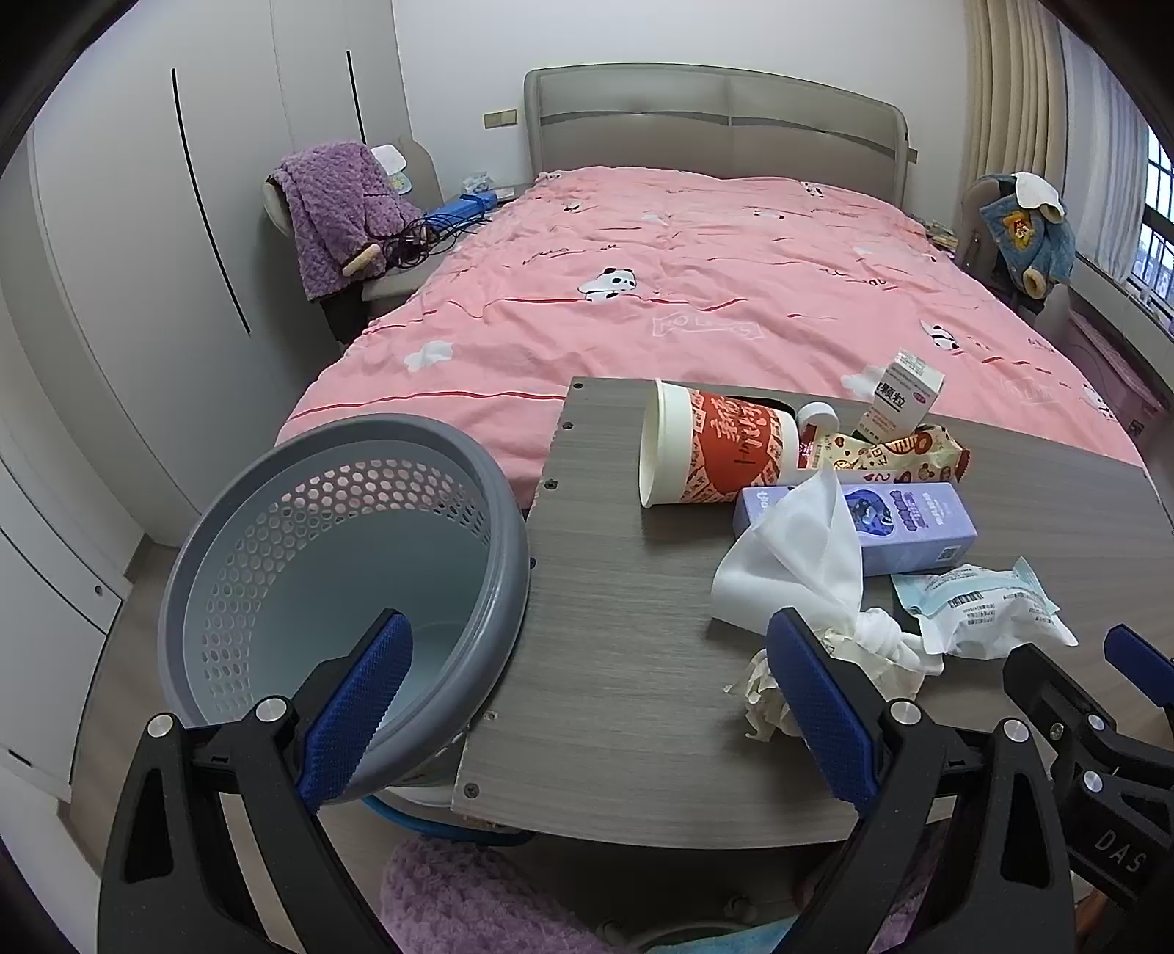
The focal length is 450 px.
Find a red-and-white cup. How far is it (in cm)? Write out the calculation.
Pixel: (703, 445)
Edge pixels: (715, 502), (723, 396)
Size in pixels = sqrt((723 - 715)**2 + (502 - 396)**2) = 106 px
Physical size ~ 5.7 cm
Depth = focal length * physical size / size in pixels = 450 * 5.7 / 106 = 24.2 cm
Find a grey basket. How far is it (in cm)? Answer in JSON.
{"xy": [365, 514], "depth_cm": 35.5}
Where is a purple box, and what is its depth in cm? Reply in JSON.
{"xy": [910, 528], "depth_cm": 20.1}
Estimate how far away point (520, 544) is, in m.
0.22
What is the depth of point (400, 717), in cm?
16.2
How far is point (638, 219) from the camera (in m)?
0.97
